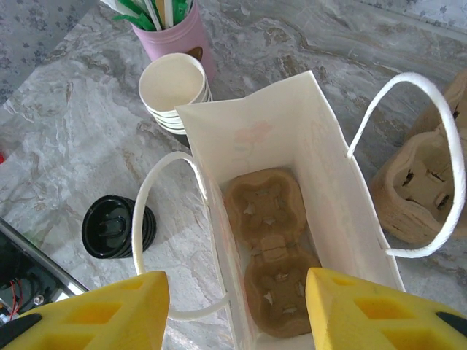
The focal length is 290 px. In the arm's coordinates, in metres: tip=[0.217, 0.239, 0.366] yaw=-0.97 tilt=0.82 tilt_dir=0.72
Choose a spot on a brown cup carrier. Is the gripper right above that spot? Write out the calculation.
Brown cup carrier: at (265, 207)
Going straight down, the gripper lands at: (268, 285)
Gap right in the image ≈ 0.003 m
Gap up in the image ≈ 0.108 m
Image right, in the arm's axes = (cos(yaw), sin(yaw)) = (cos(-0.97), sin(-0.97)) = (0.565, -0.825)
Image up, in the arm's axes = (-sin(yaw), cos(yaw)) = (0.825, 0.565)
Move = gap right · image right + gap up · image up = 0.003 · (0.565, -0.825) + 0.108 · (0.825, 0.565) = (0.091, 0.059) m
Target = tip + move = (0.217, 0.239) + (0.091, 0.059) = (0.308, 0.298) m
Distance to move = √(0.091² + 0.059²) = 0.108 m
Lined up (within 0.02 m)? 0.108 ≥ 0.02, so no
